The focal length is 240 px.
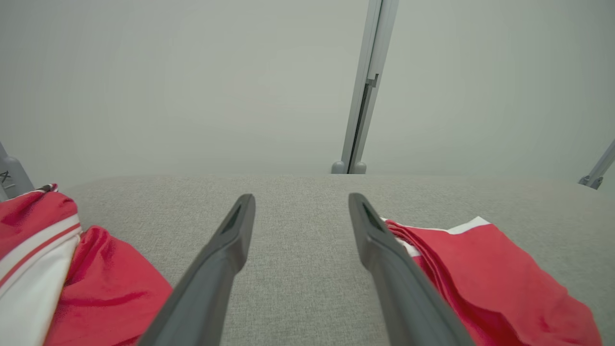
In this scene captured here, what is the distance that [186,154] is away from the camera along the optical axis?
0.687 metres

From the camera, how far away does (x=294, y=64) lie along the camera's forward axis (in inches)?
23.52

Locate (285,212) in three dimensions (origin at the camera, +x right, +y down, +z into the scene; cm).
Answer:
(-3.0, 3.7, 30.7)

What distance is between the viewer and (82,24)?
19.34 inches

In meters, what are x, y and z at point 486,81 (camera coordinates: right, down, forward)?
(0.523, -0.299, 0.676)

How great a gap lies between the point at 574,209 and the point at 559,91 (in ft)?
1.913

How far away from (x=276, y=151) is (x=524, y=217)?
58.2 cm

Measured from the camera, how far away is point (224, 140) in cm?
67.8

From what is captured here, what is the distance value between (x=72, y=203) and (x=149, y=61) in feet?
1.612

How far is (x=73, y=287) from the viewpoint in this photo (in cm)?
17.9

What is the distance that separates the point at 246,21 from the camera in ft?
1.759

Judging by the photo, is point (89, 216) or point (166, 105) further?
point (166, 105)

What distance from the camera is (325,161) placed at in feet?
2.485

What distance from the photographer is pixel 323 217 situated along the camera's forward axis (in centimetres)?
30.1

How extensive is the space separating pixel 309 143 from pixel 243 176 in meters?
0.357

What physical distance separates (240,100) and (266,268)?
0.521 meters

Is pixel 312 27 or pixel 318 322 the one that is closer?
pixel 318 322

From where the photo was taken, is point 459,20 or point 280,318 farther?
point 459,20

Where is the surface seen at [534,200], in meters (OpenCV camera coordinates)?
(0.391, 0.029, 0.396)

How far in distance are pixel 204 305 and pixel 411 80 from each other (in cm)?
74.1

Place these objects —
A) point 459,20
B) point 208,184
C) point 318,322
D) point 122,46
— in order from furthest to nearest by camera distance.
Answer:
point 459,20 → point 122,46 → point 208,184 → point 318,322

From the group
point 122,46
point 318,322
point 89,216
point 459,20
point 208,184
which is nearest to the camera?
point 318,322

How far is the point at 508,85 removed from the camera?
2.255ft
